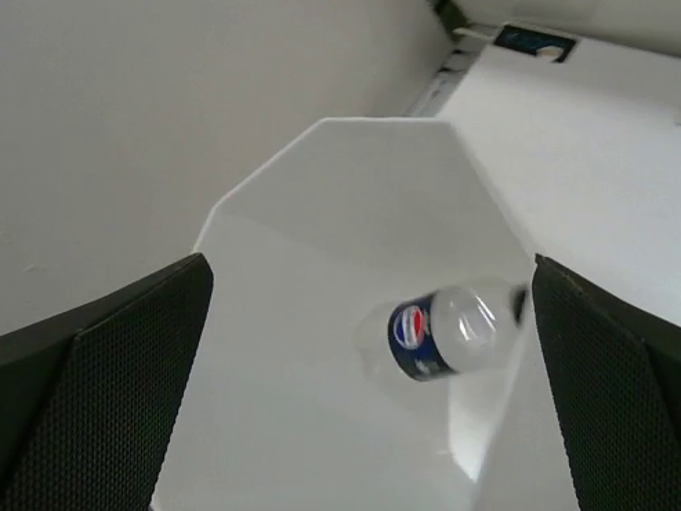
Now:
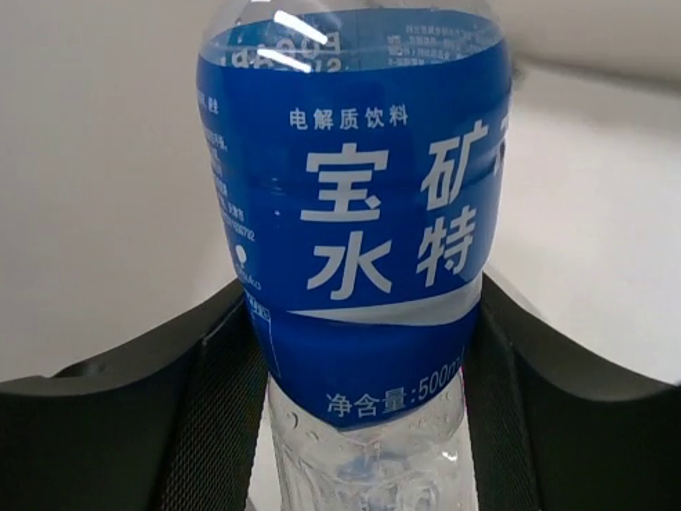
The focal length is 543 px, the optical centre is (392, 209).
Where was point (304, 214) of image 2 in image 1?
moved
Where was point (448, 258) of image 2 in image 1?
moved
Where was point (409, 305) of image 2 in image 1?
moved
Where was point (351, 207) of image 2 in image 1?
moved
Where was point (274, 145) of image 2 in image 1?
moved
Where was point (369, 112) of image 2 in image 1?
moved
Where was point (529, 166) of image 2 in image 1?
[582, 157]
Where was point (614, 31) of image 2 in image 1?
out of view
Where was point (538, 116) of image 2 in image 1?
[592, 95]
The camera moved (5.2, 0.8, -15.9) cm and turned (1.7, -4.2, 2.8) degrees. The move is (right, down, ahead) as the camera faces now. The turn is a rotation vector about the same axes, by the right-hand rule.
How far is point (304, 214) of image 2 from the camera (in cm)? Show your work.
Same point in image 1: it moved, so can't triangulate
Depth by eye ≈ 8.3 cm
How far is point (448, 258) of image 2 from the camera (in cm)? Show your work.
Same point in image 1: it moved, so can't triangulate
Depth by eye ≈ 9.3 cm
